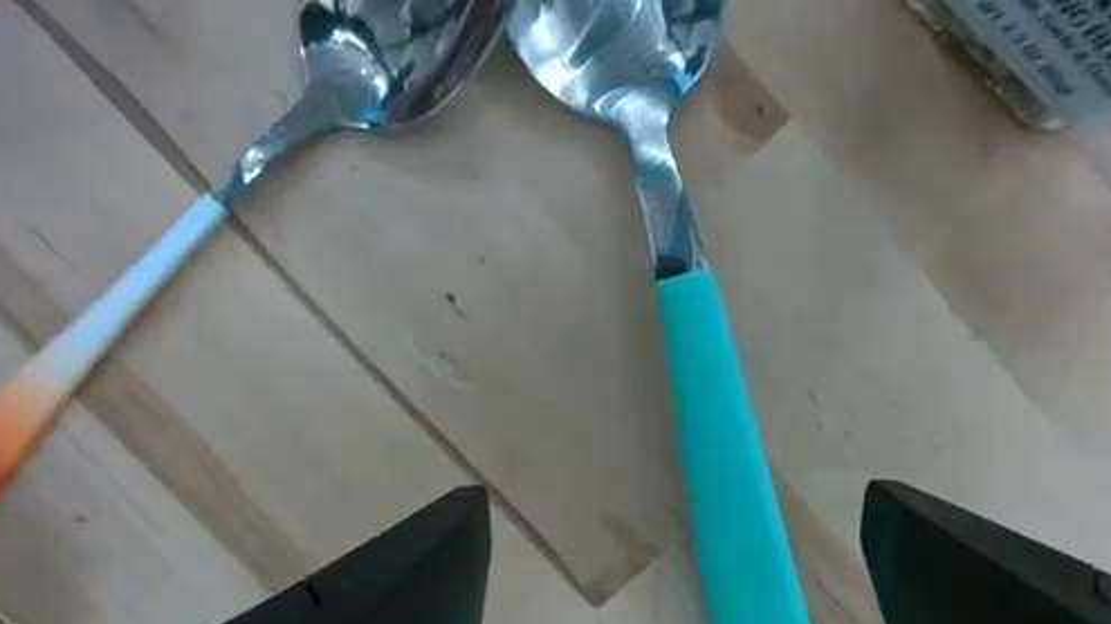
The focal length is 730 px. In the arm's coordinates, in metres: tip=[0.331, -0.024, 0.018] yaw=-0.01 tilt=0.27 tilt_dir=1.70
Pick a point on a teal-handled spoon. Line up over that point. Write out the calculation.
Teal-handled spoon: at (719, 494)
Going straight down, the gripper lands at: (689, 495)
Offset right in the picture ≈ 0.005 m
Offset up in the picture ≈ 0.001 m
Picture right, in the arm's axes = (cos(yaw), sin(yaw)) = (cos(-0.01), sin(-0.01)) = (1.000, -0.010)
Picture up, in the arm's axes = (-sin(yaw), cos(yaw)) = (0.010, 1.000)
Move = offset right * picture right + offset up * picture up = 0.005 * (1.000, -0.010) + 0.001 * (0.010, 1.000) = (0.005, 0.001) m
Target = tip + move = (0.331, -0.024) + (0.005, 0.001) = (0.336, -0.023) m
Length of the move = sqrt(0.005^2 + 0.001^2) = 0.005 m
Lined up before the move (within 0.02 m)? 0.005 < 0.02, so yes
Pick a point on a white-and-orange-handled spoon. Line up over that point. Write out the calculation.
White-and-orange-handled spoon: at (180, 236)
Going straight down, the gripper lands at: (689, 495)
Offset right in the picture ≈ -0.090 m
Offset up in the picture ≈ 0.046 m
Picture right, in the arm's axes = (cos(yaw), sin(yaw)) = (cos(-0.01), sin(-0.01)) = (1.000, -0.010)
Picture up, in the arm's axes = (-sin(yaw), cos(yaw)) = (0.010, 1.000)
Move = offset right * picture right + offset up * picture up = -0.090 * (1.000, -0.010) + 0.046 * (0.010, 1.000) = (-0.090, 0.047) m
Target = tip + move = (0.331, -0.024) + (-0.090, 0.047) = (0.241, 0.023) m
Length of the move = sqrt((-0.090)^2 + 0.047^2) = 0.102 m
Lined up before the move (within 0.02 m)? 0.102 >= 0.02, so no
